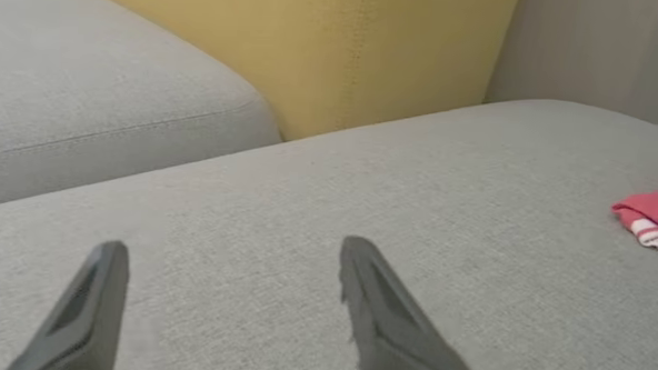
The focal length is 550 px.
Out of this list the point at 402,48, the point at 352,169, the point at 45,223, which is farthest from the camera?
the point at 402,48

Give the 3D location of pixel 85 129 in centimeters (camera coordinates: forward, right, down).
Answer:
(48.3, -22.8, -5.3)

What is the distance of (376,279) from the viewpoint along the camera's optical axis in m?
0.094

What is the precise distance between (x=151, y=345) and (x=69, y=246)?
3.56 inches

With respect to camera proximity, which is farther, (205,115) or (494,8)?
(494,8)

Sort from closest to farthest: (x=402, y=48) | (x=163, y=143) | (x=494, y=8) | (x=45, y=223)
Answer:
(x=45, y=223) < (x=163, y=143) < (x=402, y=48) < (x=494, y=8)

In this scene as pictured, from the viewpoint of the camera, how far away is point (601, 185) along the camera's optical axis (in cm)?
43.3

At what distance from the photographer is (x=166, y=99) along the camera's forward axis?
0.556 m

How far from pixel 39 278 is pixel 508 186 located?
0.309 meters

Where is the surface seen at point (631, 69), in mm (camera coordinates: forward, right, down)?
(735, 363, -140)

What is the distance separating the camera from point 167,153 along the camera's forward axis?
53.4cm

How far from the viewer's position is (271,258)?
0.282 meters

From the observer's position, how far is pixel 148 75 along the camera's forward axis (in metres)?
0.579

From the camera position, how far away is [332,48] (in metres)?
0.637

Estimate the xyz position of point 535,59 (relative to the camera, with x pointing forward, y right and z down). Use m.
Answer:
(0.803, 0.274, -0.170)

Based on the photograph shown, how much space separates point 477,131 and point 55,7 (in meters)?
0.597

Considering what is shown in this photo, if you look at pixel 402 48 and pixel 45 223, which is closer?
pixel 45 223

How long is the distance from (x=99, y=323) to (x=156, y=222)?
232mm

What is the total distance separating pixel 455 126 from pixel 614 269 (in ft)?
0.764

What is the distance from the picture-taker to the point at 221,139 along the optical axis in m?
0.581

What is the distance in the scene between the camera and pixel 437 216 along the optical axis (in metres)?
0.346

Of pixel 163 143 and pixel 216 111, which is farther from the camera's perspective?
pixel 216 111

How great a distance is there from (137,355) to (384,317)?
0.159m
